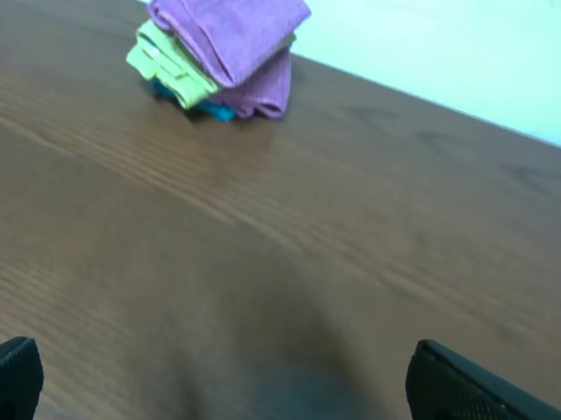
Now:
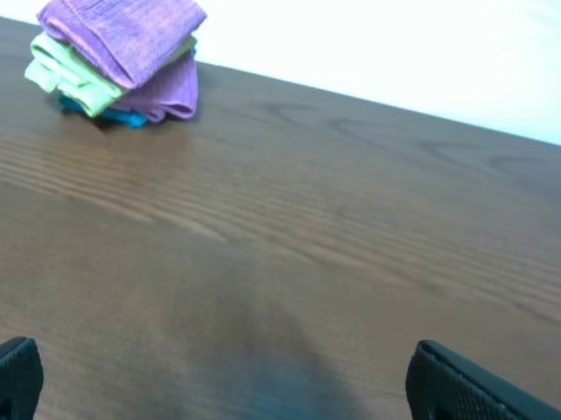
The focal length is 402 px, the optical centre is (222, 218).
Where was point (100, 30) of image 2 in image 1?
[208, 26]
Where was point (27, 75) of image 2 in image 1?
[129, 60]
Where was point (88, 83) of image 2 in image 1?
[186, 75]
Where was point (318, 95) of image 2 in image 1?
[411, 102]
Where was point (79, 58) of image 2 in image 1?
[181, 50]
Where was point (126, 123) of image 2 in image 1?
[215, 116]
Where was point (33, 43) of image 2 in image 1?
[139, 31]
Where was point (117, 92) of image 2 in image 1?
[214, 88]
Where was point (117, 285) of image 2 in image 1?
[196, 284]
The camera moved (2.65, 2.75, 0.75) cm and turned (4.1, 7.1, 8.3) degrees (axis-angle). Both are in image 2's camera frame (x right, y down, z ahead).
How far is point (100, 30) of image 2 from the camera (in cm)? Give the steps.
Match in image 1: (208, 26)
Lens distortion: small
Without the rotation = (208, 26) rotated by (-4.1, -7.1, -8.3) degrees = (134, 65)
Shift in y = 65 - 30 = 35 px
Pixels from centre = 65 - 218 = -153 px
Depth = (focal length × move down - pixels from centre × move ahead) / shift = (402 × 2.75 - (-153) × 0.75) / 35 = (1105.5 - (-114.75)) / 35 = 1220.25 / 35 = 34.9 cm
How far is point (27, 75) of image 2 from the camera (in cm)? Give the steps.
Match in image 1: (129, 60)
Lens distortion: small
Without the rotation = (129, 60) rotated by (-4.1, -7.1, -8.3) degrees = (57, 105)
Shift in x = 57 - 27 = 30 px
Pixels from centre = 57 - 222 = -165 px
Depth = (focal length × move right - pixels from centre × move ahead) / shift = (402 × 2.65 - (-165) × 0.75) / 30 = (1065.3 - (-123.75)) / 30 = 1189.05 / 30 = 39.6 cm
